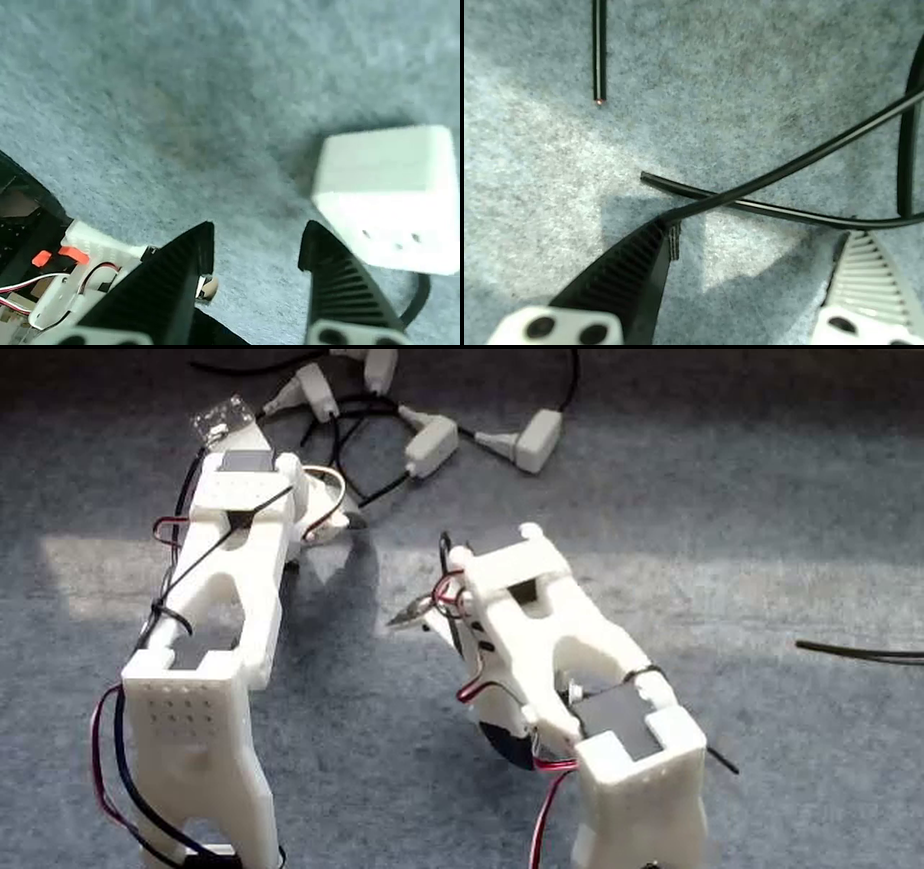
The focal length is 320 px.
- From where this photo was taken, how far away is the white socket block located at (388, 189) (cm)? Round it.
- Depth: 7 cm.
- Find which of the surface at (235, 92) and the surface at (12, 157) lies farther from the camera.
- Farther: the surface at (12, 157)
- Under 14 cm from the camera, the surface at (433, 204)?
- Yes.
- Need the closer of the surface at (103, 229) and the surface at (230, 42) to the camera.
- The nearer one is the surface at (230, 42).
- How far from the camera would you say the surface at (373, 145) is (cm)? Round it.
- Around 8 cm.
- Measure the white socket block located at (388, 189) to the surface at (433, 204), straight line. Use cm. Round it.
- Close to 1 cm.
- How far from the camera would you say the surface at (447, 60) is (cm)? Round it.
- The camera is 7 cm from the surface at (447, 60).
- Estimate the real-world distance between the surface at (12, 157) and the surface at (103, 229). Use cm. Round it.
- Roughly 7 cm.
